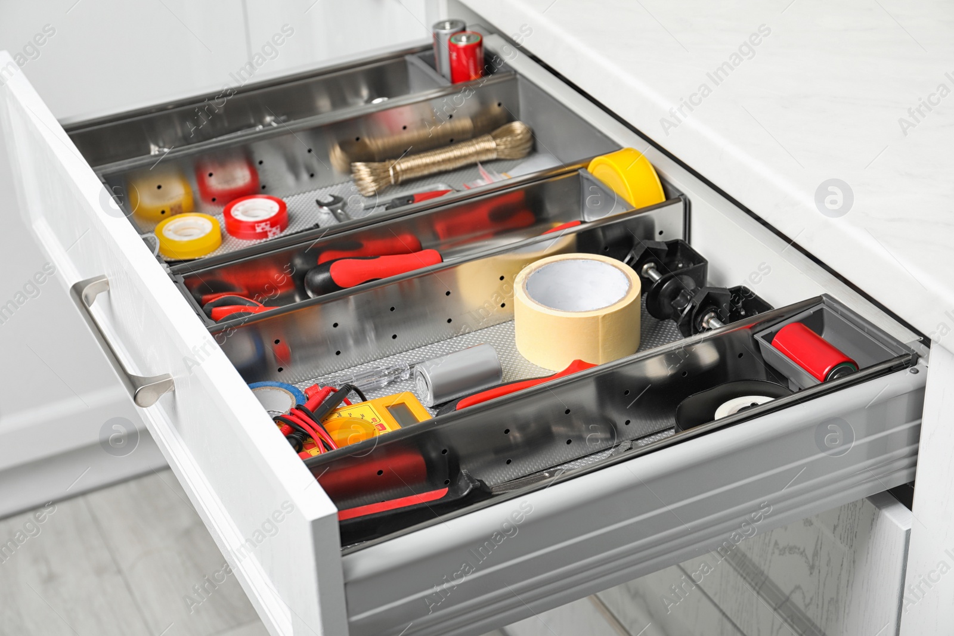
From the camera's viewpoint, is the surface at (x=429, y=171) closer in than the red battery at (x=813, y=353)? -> no
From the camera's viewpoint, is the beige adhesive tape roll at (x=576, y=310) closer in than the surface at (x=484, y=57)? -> yes
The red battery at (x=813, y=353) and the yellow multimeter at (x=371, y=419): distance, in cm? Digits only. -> 30.2
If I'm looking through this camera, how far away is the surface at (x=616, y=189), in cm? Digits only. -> 123.2
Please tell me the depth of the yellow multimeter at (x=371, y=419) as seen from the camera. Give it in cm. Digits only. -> 107.5
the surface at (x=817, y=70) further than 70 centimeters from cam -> yes
